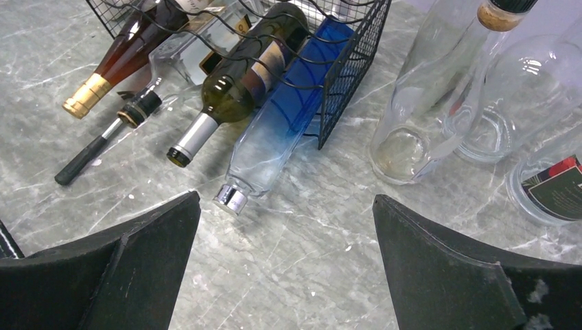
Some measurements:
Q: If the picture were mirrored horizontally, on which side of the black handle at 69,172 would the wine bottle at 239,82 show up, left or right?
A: left
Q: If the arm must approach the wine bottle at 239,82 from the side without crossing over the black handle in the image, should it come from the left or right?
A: right
